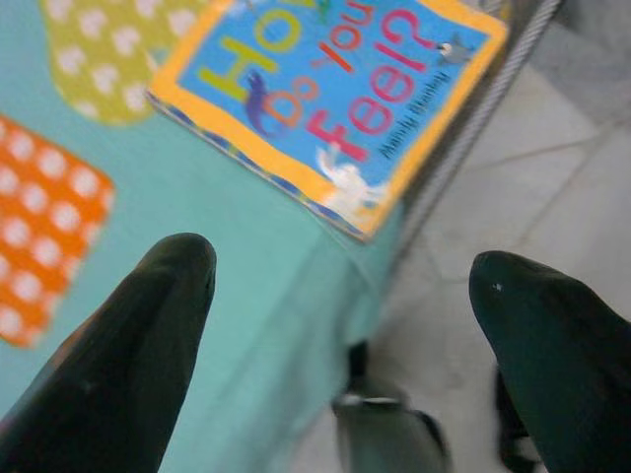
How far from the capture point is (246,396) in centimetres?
24.6

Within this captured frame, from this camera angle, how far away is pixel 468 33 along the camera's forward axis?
248 millimetres

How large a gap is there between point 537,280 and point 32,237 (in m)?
0.294

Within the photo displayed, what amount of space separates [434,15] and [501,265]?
218 mm

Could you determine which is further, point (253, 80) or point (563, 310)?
point (253, 80)

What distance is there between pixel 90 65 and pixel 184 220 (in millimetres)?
125

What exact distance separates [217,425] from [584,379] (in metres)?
0.230

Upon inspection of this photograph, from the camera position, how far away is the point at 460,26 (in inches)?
9.78

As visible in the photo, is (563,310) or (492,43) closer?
(563,310)

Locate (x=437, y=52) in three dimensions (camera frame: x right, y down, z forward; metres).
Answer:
(0.070, -0.113, 0.246)

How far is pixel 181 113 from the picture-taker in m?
0.256

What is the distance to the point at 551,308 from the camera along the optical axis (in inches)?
2.76

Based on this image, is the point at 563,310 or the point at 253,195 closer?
the point at 563,310

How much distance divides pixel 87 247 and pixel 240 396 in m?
0.136

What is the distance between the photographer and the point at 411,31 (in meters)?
0.249

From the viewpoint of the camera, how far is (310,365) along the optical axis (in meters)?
0.250

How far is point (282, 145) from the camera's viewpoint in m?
0.247

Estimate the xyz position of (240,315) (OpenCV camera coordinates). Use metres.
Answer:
(-0.051, 0.049, 0.247)

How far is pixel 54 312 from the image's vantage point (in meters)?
0.255

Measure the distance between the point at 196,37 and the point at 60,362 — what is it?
0.839 ft

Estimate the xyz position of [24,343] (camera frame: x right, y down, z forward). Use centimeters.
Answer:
(-19.0, 6.8, 25.5)
